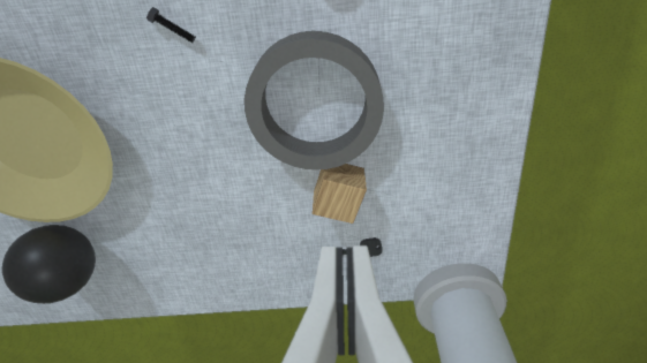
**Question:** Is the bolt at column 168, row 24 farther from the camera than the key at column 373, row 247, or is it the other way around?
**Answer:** the key

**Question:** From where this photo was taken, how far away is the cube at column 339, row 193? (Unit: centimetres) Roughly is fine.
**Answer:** approximately 33 cm

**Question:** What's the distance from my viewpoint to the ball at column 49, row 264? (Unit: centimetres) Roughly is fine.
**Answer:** approximately 35 cm

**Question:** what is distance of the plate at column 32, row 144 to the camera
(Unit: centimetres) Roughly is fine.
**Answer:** approximately 35 cm

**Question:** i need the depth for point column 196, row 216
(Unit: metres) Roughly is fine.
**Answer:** approximately 0.39 m

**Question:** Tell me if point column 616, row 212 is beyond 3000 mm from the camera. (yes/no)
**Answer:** no

